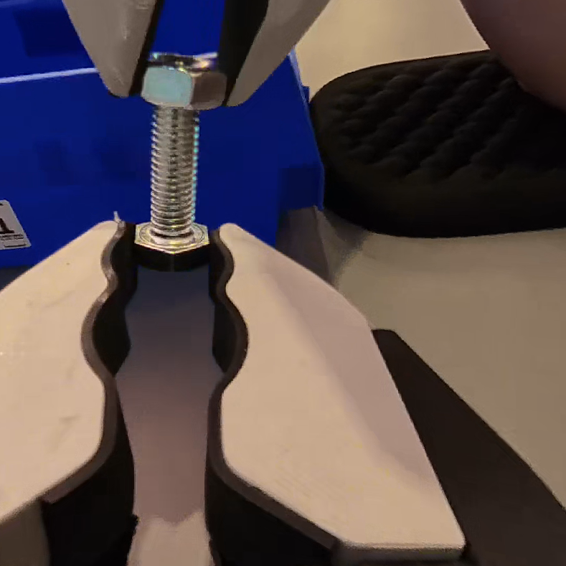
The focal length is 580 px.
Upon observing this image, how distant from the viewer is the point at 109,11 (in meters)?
0.092

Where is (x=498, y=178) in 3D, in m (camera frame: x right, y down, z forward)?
(0.088, -0.046, 0.270)

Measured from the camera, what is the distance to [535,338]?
0.781 feet

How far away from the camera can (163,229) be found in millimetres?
120

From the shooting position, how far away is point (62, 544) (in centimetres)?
6.6

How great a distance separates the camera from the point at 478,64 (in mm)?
334

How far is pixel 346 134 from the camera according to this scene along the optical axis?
296mm

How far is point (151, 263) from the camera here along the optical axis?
122mm

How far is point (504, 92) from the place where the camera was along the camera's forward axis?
31.5 cm

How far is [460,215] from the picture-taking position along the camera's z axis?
267mm
